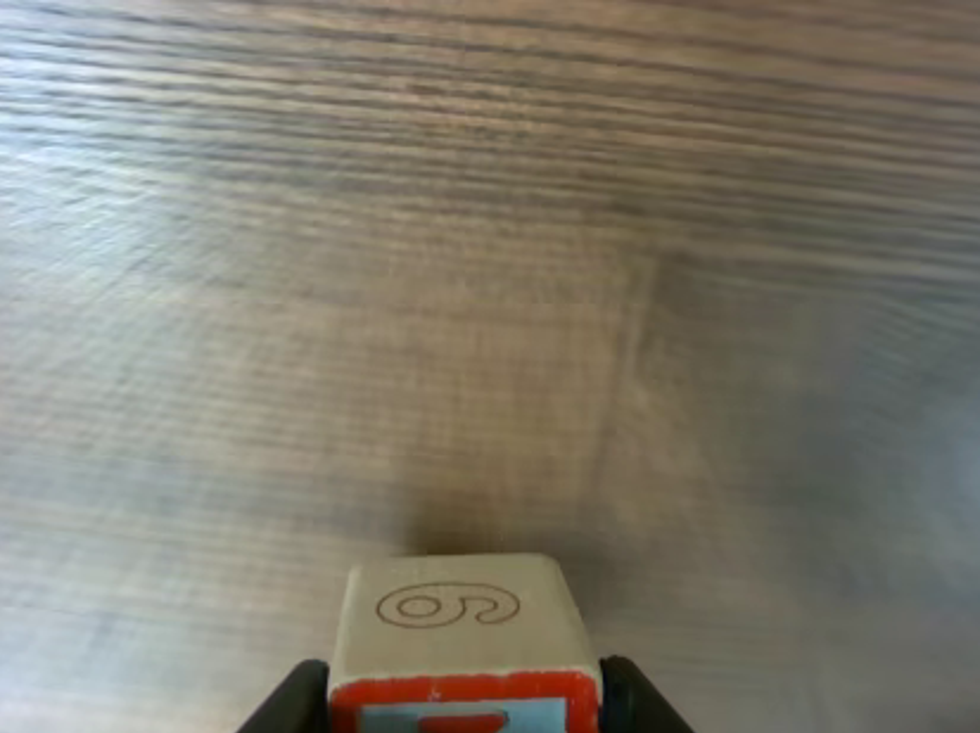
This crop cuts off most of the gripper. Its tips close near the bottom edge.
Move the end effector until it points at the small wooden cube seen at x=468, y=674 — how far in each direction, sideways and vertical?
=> Just 0.1 centimetres to the right and 1.3 centimetres up.
